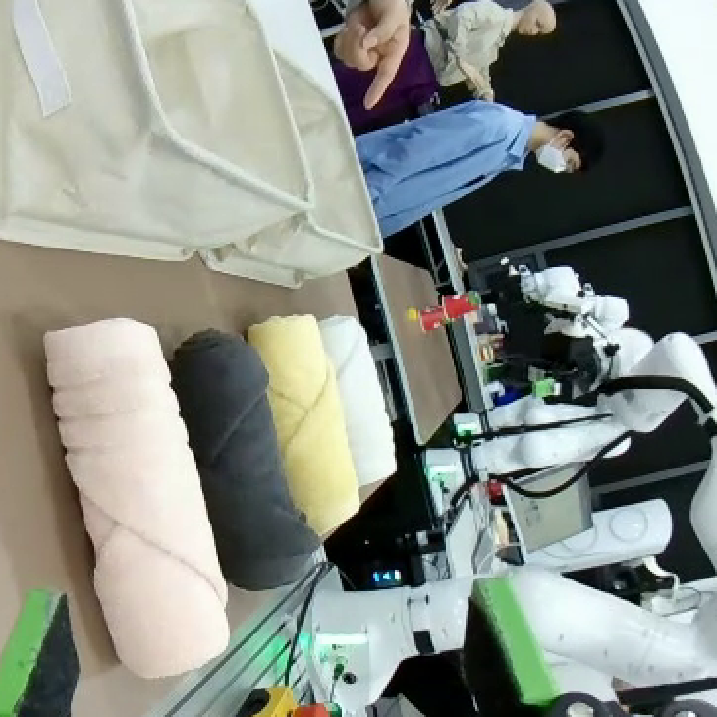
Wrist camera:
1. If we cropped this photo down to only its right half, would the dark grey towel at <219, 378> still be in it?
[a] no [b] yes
[a] no
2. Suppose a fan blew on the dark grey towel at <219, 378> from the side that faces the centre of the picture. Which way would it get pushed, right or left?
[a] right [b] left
[b] left
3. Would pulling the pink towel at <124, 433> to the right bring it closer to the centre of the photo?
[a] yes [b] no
[a] yes
